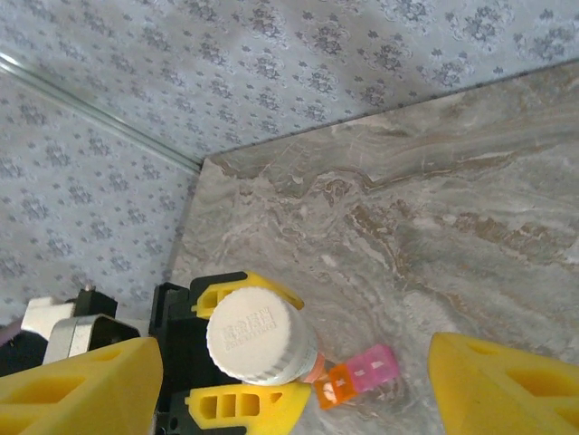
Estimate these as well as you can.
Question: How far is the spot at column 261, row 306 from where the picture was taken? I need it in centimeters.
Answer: About 16.3 centimeters

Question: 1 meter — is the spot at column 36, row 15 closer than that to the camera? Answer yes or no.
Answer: Yes

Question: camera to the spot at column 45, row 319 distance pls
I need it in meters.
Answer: About 0.181 meters

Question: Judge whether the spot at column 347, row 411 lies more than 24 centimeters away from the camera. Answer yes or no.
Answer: Yes

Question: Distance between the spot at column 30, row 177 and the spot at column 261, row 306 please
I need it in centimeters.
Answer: About 72.8 centimeters

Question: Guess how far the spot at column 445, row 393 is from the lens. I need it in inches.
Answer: About 3.3 inches

